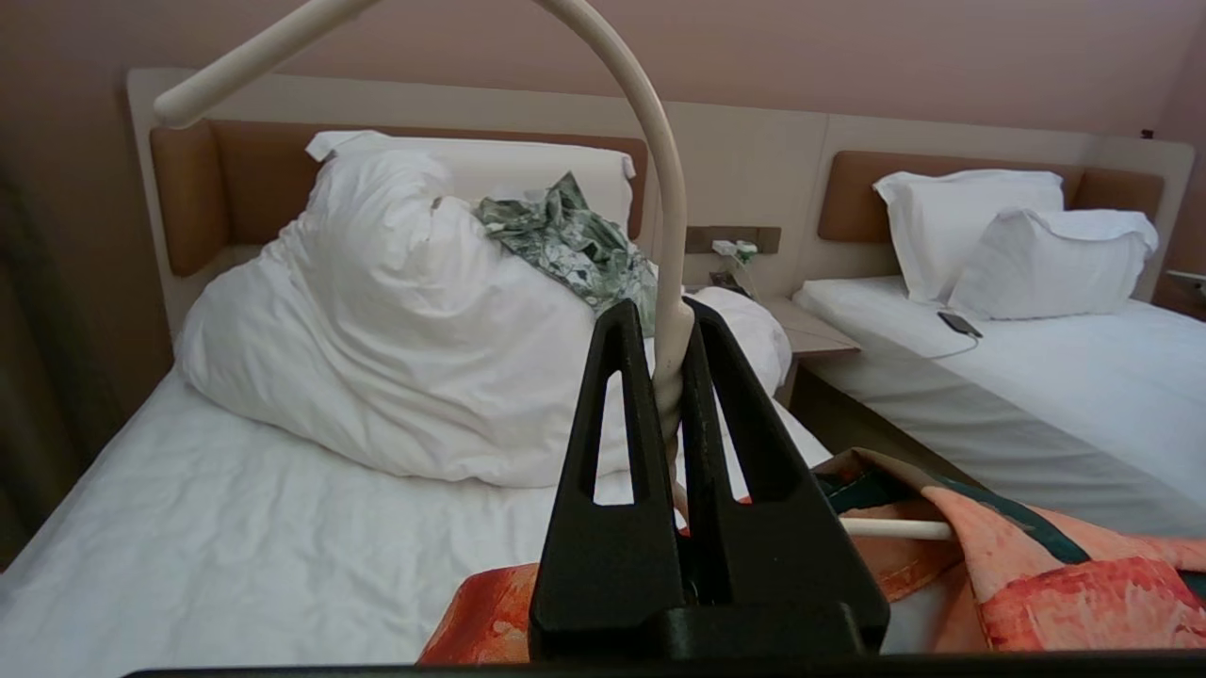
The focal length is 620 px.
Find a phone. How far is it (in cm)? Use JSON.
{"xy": [956, 323], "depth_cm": 172.4}
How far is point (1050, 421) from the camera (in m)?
1.299
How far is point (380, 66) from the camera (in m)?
1.503
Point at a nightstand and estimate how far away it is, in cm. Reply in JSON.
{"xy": [818, 342], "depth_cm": 176.7}
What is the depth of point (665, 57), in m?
1.715
